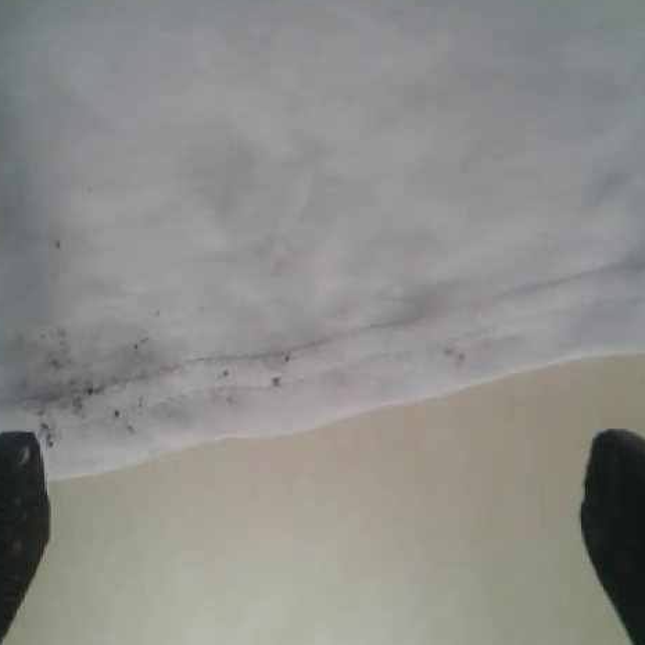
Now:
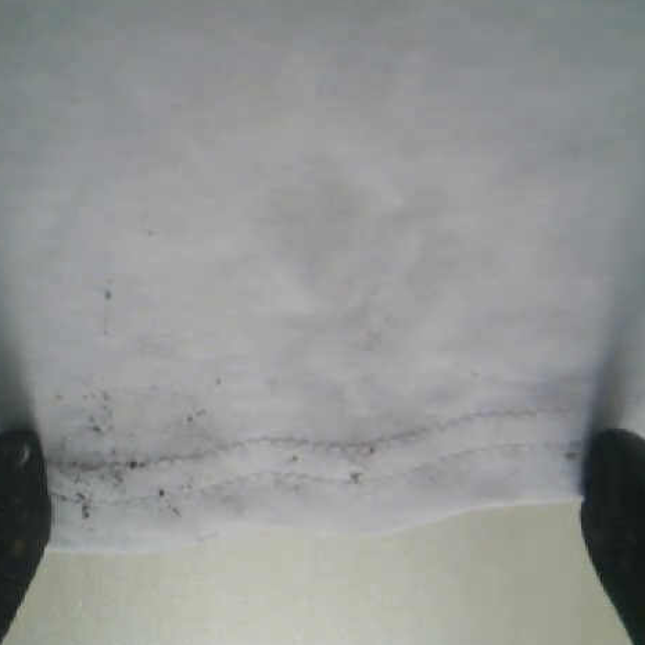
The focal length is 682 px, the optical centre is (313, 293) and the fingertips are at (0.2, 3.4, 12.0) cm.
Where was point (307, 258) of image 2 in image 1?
[220, 204]
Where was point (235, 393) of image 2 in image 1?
[171, 321]
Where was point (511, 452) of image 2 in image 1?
[402, 356]
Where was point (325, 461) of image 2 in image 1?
[250, 372]
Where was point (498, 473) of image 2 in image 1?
[394, 374]
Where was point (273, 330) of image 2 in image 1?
[199, 266]
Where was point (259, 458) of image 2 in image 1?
[196, 376]
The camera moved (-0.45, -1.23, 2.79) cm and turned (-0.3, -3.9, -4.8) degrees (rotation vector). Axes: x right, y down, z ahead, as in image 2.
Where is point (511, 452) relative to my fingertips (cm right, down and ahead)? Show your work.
In image 1: (402, 356)
Lens distortion: small
Without the rotation = (402, 356) rotated by (0.3, 3.9, 4.8) degrees = (444, 362)
Disparity in y = 362 − 452 = -90 px
Pixels from centre = 362 − 293 = 69 px
Depth = (focal length × move down − pixels from centre × move ahead) / disparity = (682 × (-1.23) − 69 × 2.79) / (-90) = (-838.86 − 192.51) / (-90) = -1031.37 / (-90) = 11.5 cm
Right of the camera = (x − centre x) × depth / focal length = (511 − 313) × 11.5 / 682 = 3.3 cm
Down from the camera = (y − centre y) × depth / focal length = (452 − 293) × 11.5 / 682 = 2.7 cm
From the fingertips = (right, down, depth) − fingertips = (3.3, 2.7, 11.5) − (0.2, 3.4, 12.0) = (3.1, -0.7, -0.5) cm
Would closing now pinch that exact spot? maybe
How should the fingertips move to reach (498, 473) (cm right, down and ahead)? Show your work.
In image 1: (394, 374)
Lens distortion: small
Without the rotation = (394, 374) rotated by (0.3, 3.9, 4.8) degrees = (434, 380)
Disparity in y = 380 − 473 = -93 px
Pixels from centre = 380 − 293 = 87 px
Depth = (focal length × move down − pixels from centre × move ahead) / disparity = (682 × (-1.23) − 87 × 2.79) / (-93) = (-838.86 − 242.73) / (-93) = -1081.59 / (-93) = 11.6 cm
Right of the camera = (x − centre x) × depth / focal length = (498 − 313) × 11.6 / 682 = 3.1 cm
Down from the camera = (y − centre y) × depth / focal length = (473 − 293) × 11.6 / 682 = 3.1 cm
From the fingertips = (right, down, depth) − fingertips = (3.1, 3.1, 11.6) − (0.2, 3.4, 12.0) = (2.9, -0.3, -0.4) cm
Would closing now pinch that exact spot? maybe
